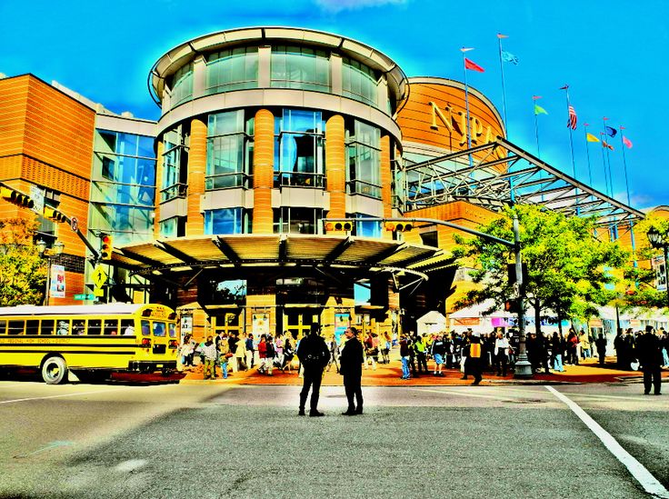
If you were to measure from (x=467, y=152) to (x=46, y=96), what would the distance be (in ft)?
103

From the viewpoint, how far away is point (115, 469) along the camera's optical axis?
6312 millimetres

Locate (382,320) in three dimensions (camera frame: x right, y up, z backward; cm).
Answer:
(319, -473, -3762)

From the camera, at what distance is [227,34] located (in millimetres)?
36375

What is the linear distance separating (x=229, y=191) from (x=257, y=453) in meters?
29.2

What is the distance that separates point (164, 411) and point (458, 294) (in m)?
33.5

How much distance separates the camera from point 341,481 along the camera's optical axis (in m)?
5.70

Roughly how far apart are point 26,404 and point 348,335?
7537 mm

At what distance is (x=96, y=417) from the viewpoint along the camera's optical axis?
10.7 metres

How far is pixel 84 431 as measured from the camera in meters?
9.05

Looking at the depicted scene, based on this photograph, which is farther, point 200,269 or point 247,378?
point 200,269

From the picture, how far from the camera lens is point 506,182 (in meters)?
50.7

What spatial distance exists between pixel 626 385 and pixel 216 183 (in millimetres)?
25979

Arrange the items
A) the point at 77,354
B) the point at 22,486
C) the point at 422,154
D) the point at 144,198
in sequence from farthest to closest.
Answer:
the point at 422,154 → the point at 144,198 → the point at 77,354 → the point at 22,486

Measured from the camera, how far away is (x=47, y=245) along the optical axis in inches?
1555

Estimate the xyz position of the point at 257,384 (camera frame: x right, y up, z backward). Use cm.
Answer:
(-271, -478, -1991)

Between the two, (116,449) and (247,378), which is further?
(247,378)

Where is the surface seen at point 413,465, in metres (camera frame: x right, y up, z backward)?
(0.89, -2.45, -6.39)

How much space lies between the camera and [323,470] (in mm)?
6199

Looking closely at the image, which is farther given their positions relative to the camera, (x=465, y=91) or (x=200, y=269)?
(x=465, y=91)

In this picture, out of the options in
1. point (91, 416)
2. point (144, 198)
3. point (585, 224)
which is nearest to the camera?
point (91, 416)

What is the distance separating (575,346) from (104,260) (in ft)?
81.8

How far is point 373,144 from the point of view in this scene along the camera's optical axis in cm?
3841
